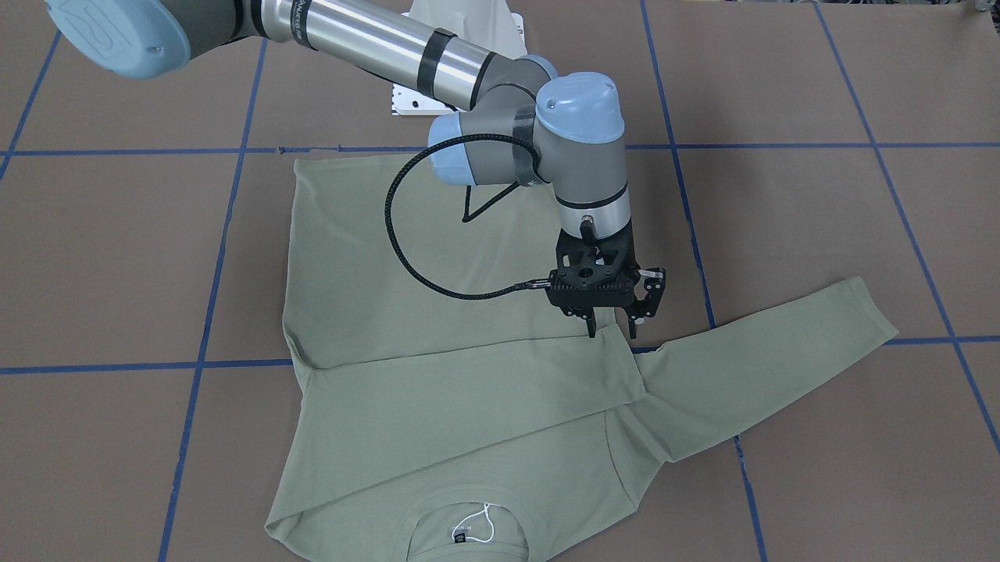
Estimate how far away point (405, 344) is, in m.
0.832
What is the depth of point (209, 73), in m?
1.054
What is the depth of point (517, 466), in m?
0.768
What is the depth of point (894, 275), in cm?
92.7
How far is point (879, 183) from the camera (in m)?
1.012
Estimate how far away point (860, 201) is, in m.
0.997
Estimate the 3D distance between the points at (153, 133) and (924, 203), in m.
1.426
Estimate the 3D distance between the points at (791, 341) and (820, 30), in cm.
76.5
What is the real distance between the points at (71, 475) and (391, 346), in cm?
46.3
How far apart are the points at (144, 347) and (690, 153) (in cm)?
98.1
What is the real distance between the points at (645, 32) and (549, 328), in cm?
71.1
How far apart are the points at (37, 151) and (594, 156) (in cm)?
102.5
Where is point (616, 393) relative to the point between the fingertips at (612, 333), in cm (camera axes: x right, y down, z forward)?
2.9, 10.0, 10.9
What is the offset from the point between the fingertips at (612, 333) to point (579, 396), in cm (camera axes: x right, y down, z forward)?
-2.7, 10.5, 10.7
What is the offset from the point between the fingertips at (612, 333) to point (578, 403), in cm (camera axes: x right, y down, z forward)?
-2.9, 11.3, 10.5
